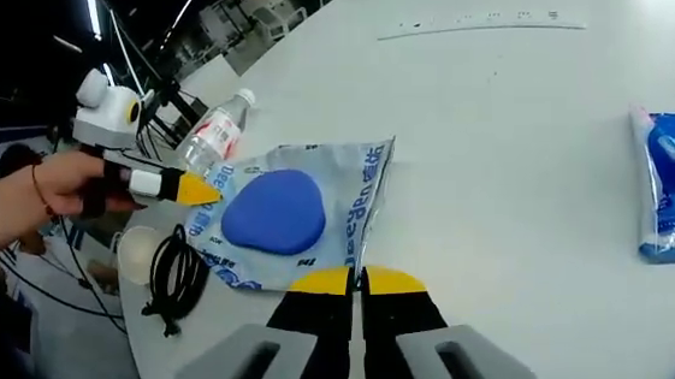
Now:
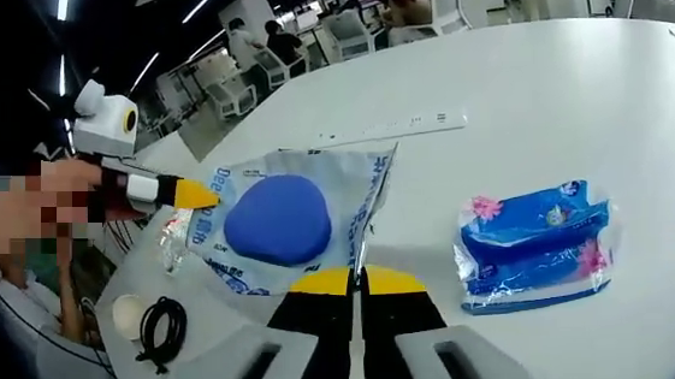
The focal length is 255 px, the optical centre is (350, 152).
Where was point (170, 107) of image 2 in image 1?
[215, 38]
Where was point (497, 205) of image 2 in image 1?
[650, 117]
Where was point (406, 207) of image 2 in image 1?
[546, 101]
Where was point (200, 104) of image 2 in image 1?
[247, 32]
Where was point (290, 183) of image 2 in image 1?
moved
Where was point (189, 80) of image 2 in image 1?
[234, 10]
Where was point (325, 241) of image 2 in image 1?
moved
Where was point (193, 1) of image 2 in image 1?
out of view
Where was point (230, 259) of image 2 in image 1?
moved
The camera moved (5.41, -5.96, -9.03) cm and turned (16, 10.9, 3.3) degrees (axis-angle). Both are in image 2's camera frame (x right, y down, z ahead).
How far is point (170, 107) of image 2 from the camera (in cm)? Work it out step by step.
In image 1: (215, 38)
Lens distortion: too large to triangulate
Depth by eye ≈ 438.9 cm
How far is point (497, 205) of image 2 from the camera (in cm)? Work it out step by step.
In image 1: (650, 117)
Lens distortion: too large to triangulate
Depth by eye ≈ 21.1 cm
